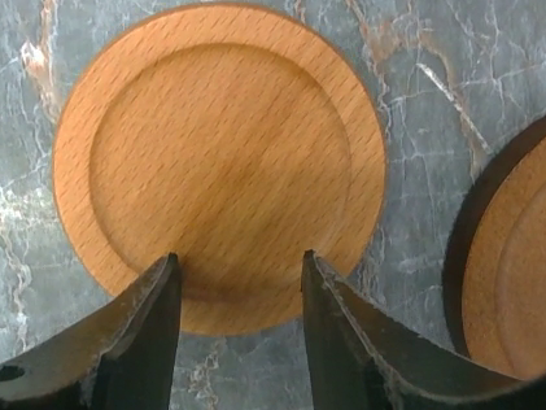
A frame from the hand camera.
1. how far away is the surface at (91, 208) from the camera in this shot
Roughly 5.7 in.
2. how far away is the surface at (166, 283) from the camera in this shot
Roughly 4.7 in.
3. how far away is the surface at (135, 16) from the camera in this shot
Roughly 5.7 in.
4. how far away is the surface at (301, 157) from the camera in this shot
Roughly 5.9 in.
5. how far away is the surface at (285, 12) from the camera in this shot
Roughly 5.9 in.
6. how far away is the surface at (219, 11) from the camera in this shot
Roughly 5.3 in.
